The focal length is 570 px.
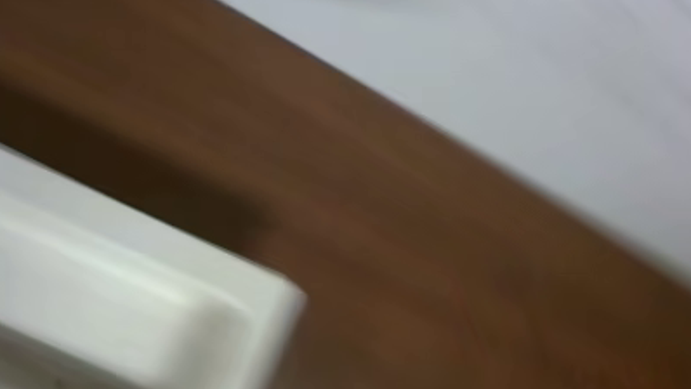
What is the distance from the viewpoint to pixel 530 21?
0.260m

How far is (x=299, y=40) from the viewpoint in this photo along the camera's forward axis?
1.164ft

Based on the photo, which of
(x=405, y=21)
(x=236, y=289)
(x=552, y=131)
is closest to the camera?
(x=236, y=289)

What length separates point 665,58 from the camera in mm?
244

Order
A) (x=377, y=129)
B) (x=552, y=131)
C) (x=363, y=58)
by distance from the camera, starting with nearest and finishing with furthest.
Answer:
(x=552, y=131)
(x=363, y=58)
(x=377, y=129)

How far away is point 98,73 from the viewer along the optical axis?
32.5 cm

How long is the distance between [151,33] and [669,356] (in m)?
0.401

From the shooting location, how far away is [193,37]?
1.137 ft

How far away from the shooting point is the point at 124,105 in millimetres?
325

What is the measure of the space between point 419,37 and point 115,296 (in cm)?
21.4

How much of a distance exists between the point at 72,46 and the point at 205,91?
0.258 ft

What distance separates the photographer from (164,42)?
0.340 meters

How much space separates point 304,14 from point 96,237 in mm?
169

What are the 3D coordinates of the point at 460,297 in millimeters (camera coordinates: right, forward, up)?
(73, 355, -66)

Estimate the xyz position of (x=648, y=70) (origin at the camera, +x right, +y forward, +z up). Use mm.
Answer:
(134, 254, 54)

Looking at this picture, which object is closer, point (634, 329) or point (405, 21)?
point (405, 21)

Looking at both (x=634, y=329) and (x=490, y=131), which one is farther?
(x=634, y=329)

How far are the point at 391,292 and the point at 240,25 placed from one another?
19.1 cm

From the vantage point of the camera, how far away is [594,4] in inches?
9.35

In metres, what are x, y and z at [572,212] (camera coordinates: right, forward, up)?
(0.155, 0.388, -0.013)

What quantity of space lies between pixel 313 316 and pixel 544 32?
0.635 ft

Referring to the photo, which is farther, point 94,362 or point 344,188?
point 344,188

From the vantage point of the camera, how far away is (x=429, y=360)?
34.0 centimetres
